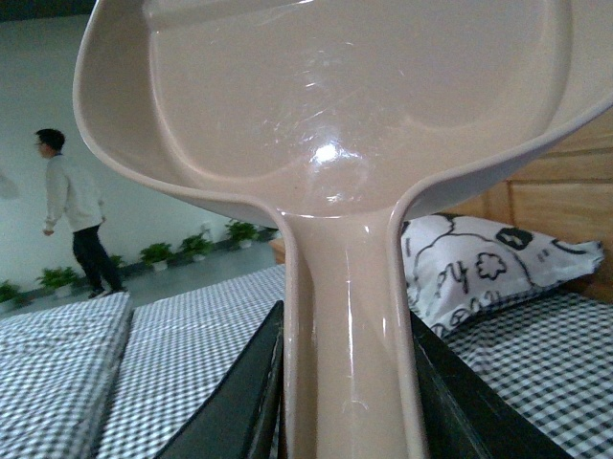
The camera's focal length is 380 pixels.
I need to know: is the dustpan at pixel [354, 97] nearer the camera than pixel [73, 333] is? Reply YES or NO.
YES
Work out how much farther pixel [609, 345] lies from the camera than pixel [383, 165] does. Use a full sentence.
Pixel [609, 345] sits deeper in the scene than pixel [383, 165], by 44.6cm.
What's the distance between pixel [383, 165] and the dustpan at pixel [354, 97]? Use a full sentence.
Going straight from pixel [383, 165] to the dustpan at pixel [354, 97] covers 3.8cm.
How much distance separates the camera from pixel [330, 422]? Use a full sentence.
Relative to the camera, pixel [330, 422] sits at a depth of 7.8cm.
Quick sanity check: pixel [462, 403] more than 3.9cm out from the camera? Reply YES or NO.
YES
